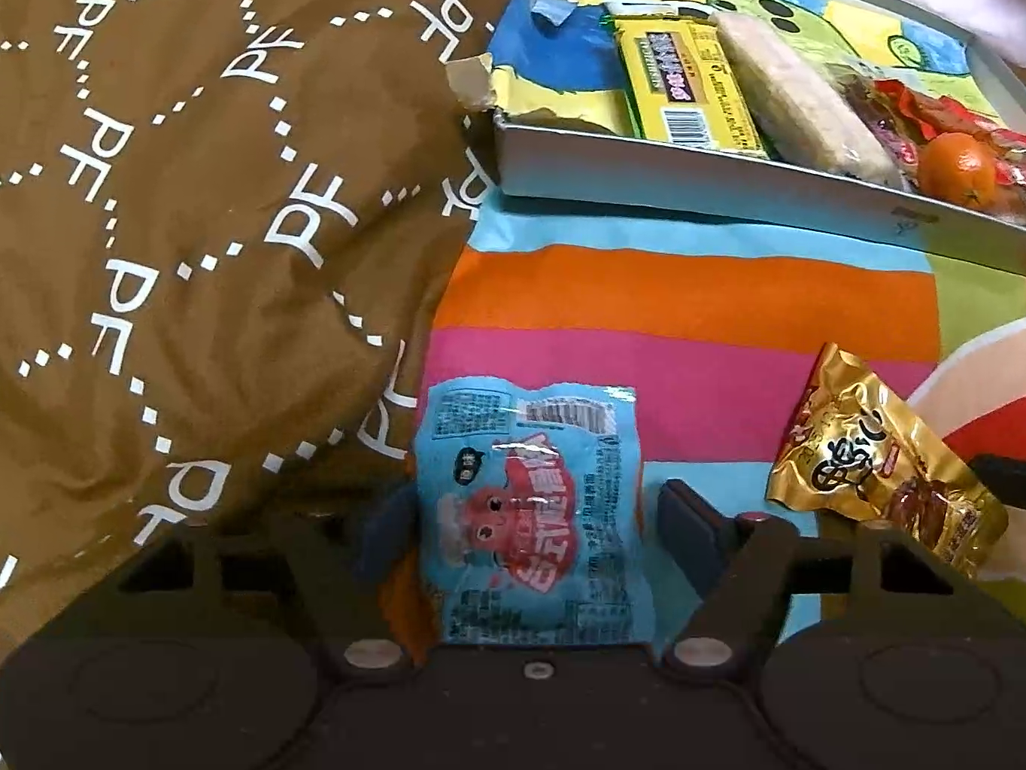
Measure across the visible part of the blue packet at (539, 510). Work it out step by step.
True span ≈ 5.8 cm
Endpoints: (421, 516), (638, 506)
Span in the image = √((638 − 421)² + (516 − 506)²) = 217 px
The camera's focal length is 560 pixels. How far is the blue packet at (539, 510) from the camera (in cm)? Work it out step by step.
Depth = focal length × true span ÷ span in the image = 560 × 5.8 ÷ 217 = 15.0 cm
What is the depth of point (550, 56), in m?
0.241
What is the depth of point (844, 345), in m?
0.188
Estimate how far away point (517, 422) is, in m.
0.157
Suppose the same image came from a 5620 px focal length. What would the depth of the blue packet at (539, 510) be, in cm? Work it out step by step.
Depth = focal length × true span ÷ span in the image = 5620 × 5.8 ÷ 217 = 150.2 cm
